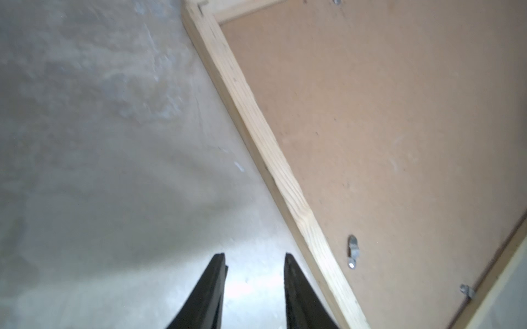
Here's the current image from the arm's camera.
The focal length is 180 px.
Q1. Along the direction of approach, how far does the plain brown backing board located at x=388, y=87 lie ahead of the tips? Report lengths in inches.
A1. The plain brown backing board located at x=388, y=87 is 4.6 in ahead.

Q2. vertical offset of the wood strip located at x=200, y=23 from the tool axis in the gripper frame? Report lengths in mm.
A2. The up/down move of the end effector in its own frame that lines it up with the wood strip located at x=200, y=23 is 107 mm up.

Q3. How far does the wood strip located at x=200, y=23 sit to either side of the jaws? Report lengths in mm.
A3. Something like 32 mm left.

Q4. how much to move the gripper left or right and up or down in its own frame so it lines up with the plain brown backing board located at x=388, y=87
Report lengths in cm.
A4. To line the gripper up with the plain brown backing board located at x=388, y=87 in its own frame, it should move 12.7 cm right and 6.7 cm up.

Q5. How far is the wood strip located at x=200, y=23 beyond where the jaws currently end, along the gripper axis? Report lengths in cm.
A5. Approx. 8.0 cm.

